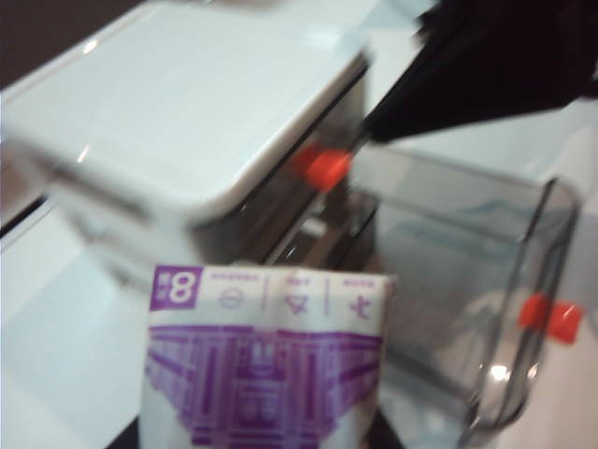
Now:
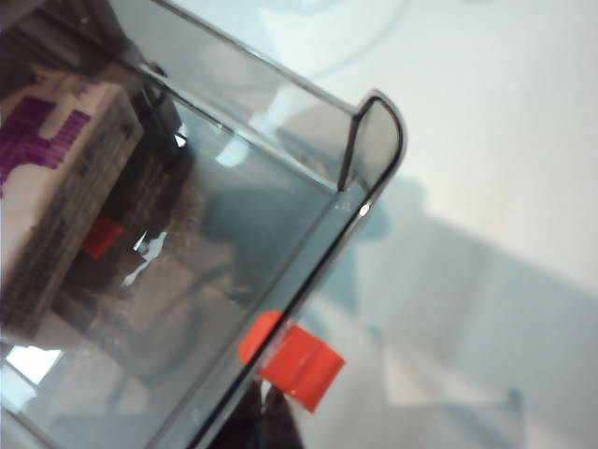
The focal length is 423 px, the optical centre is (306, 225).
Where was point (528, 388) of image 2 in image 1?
out of view
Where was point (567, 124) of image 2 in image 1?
out of view
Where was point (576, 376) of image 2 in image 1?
out of view
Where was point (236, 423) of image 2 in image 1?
on the gripper
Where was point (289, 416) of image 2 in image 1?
on the gripper
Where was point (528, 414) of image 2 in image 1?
out of view
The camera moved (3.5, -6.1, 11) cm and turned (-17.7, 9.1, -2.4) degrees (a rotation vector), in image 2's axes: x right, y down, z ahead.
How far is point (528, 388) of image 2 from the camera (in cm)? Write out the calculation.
Match in image 1: out of view, so can't triangulate
Estimated depth ≈ 17.5 cm
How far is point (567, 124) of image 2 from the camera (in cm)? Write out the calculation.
Match in image 1: out of view, so can't triangulate
Estimated depth ≈ 22.6 cm
